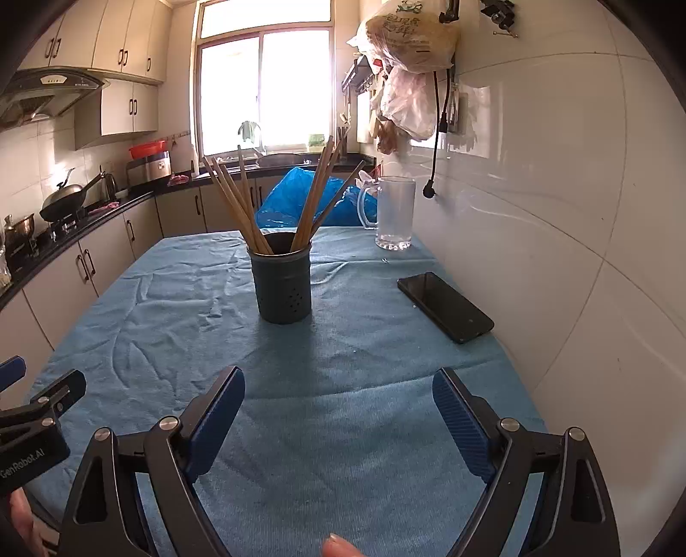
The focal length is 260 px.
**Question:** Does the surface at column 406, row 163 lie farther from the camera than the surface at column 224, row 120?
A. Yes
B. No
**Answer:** B

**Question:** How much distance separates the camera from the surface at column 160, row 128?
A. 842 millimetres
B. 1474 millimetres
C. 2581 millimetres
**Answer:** B

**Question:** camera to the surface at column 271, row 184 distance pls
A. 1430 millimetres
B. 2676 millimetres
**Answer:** A

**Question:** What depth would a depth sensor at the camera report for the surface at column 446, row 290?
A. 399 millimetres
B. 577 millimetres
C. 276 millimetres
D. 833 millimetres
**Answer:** A

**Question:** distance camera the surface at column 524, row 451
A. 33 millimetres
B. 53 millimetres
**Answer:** B

